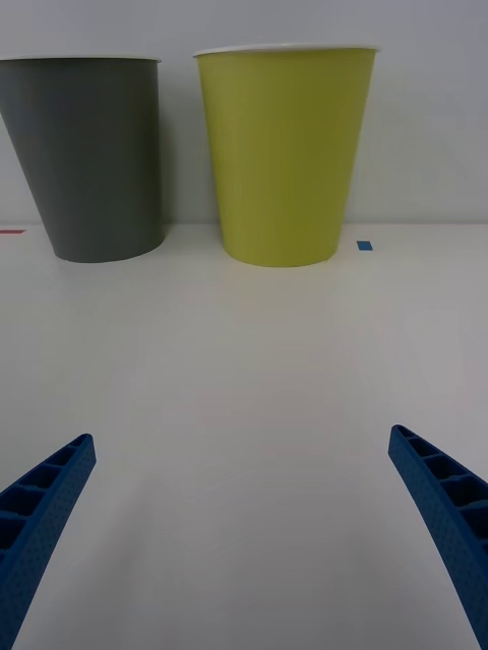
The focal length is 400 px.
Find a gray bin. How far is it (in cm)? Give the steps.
Pixel: (88, 152)
Opposite edges: (77, 57), (84, 261)
Size in the image = sqrt((84 - 77)^2 + (261 - 57)^2) = 204 px
Physical size: about 22.9 cm
Depth = focal length * physical size / size in the image = 400 * 22.9 / 204 = 44.9 cm
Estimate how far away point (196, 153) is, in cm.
60.3
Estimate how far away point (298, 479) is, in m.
0.233
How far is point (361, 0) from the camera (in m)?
0.487
